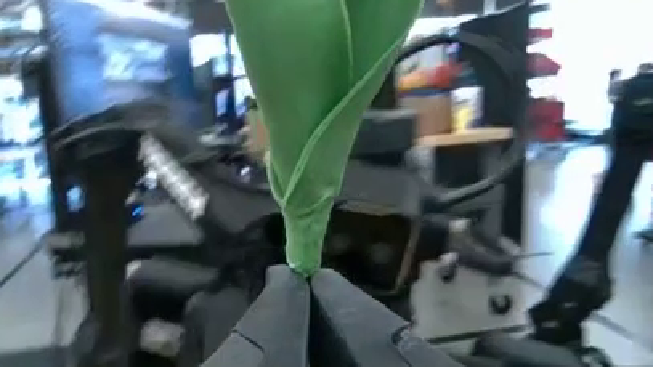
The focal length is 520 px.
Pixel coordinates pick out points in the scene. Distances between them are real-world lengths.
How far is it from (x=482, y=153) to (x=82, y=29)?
2.243 metres

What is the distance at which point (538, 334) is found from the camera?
73.6 cm

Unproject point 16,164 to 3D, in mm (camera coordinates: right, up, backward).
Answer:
(-3096, 198, -4850)

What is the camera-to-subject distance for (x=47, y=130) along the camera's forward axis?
100.2 cm

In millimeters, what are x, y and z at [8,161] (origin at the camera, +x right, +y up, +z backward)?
(-3154, 229, -4807)

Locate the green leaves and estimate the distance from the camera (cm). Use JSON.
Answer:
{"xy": [323, 58], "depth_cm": 9.2}

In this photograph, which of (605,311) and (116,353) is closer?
(116,353)

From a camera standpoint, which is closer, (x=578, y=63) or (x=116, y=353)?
(x=116, y=353)

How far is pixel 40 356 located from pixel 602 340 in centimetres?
273.6

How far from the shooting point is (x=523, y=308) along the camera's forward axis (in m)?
2.923

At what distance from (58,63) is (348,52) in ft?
3.435

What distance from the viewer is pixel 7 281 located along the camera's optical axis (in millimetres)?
3608

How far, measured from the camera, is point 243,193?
1.234 feet

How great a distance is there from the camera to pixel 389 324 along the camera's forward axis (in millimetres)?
77

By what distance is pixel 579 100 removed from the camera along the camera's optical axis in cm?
468.4

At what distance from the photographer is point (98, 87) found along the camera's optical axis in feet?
3.605

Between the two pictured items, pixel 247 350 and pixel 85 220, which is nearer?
pixel 247 350

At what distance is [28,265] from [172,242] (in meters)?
3.679
